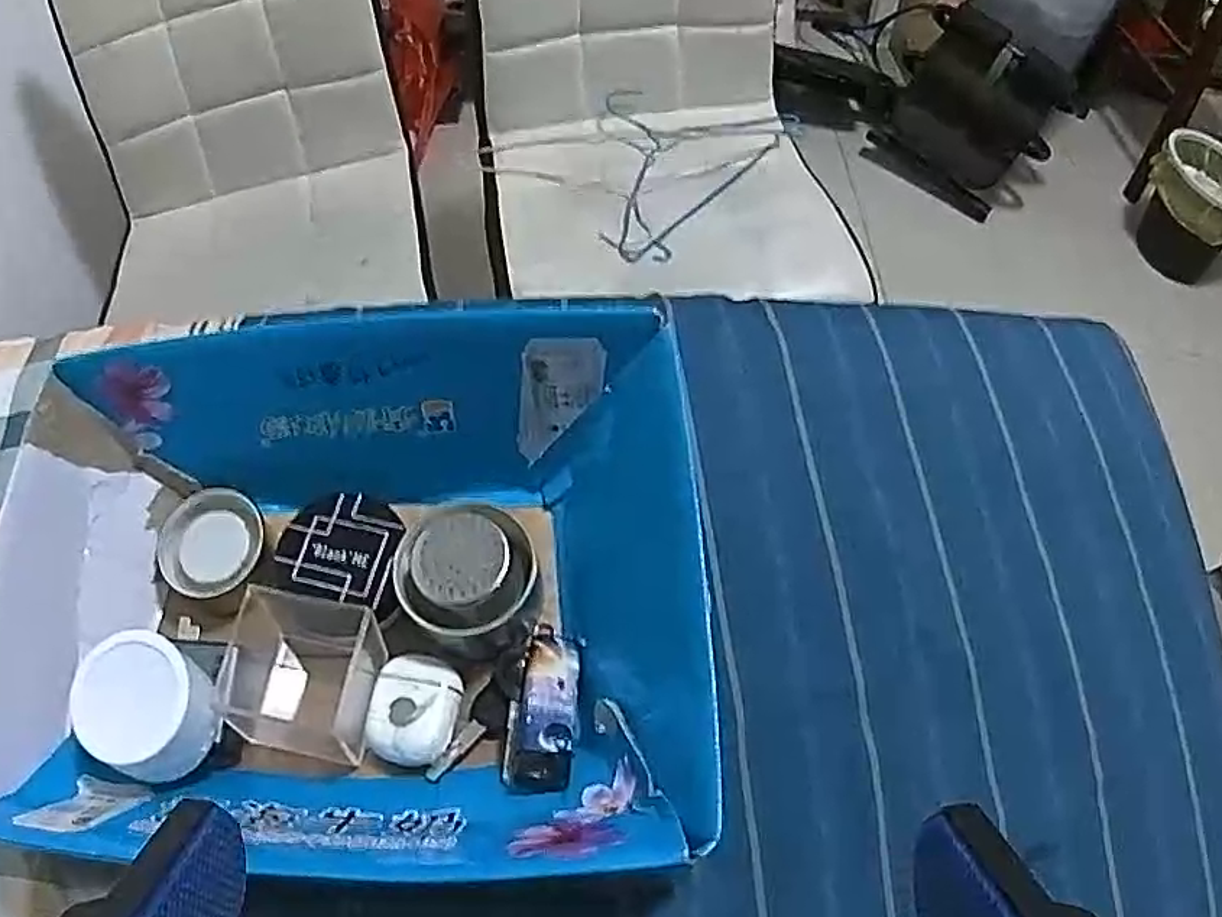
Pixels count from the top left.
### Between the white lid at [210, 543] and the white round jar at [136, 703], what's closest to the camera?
white round jar

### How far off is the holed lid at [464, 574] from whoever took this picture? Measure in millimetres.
405

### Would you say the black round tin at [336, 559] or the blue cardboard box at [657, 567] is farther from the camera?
black round tin

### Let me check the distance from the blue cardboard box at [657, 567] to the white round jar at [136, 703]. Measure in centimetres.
24.4

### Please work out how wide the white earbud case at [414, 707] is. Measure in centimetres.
4.5

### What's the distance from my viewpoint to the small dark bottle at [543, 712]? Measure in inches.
15.7

